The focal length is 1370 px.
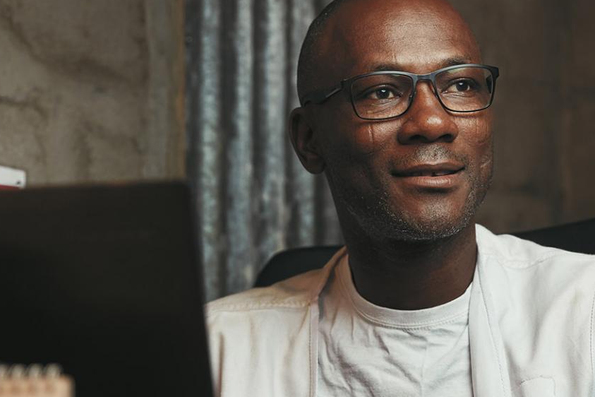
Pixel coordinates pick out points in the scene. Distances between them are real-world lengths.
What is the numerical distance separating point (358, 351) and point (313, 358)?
0.06 meters

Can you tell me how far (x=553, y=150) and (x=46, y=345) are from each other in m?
2.60

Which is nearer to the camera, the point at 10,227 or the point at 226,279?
the point at 10,227

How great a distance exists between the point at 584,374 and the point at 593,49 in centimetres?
179

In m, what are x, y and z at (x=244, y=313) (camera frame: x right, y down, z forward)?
(-0.07, 0.14, 1.69)

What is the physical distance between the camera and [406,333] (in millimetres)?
1607

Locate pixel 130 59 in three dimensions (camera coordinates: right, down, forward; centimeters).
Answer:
(-29, -24, 237)

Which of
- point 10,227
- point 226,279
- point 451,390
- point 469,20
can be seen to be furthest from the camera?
point 469,20

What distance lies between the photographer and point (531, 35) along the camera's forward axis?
315 centimetres

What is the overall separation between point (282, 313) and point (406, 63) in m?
0.34

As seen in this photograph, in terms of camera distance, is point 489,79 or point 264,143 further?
point 264,143

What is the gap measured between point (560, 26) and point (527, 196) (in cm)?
43

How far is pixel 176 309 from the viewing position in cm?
66

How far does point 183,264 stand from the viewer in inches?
25.5

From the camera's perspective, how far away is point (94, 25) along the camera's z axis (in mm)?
2305

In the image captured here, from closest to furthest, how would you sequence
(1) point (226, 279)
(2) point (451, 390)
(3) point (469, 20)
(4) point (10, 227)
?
(4) point (10, 227), (2) point (451, 390), (1) point (226, 279), (3) point (469, 20)

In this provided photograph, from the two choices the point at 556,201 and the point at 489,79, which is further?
the point at 556,201

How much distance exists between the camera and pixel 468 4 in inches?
117

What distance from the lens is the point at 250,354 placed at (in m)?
1.63

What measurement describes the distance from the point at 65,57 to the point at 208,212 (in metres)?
0.38

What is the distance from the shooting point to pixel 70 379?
0.65 m

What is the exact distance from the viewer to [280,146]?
2459mm

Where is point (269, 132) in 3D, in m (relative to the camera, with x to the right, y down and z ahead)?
(-0.05, -0.12, 2.45)
